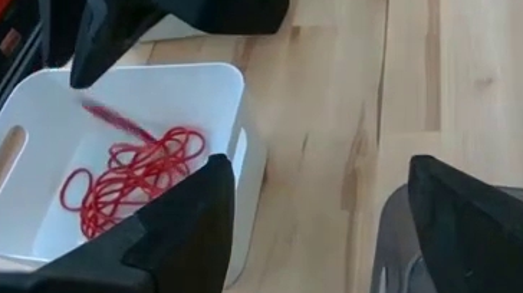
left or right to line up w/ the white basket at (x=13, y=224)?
Left.
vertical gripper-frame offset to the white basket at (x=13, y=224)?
Down: 0.156 meters.
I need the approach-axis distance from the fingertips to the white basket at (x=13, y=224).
About 0.196 meters.
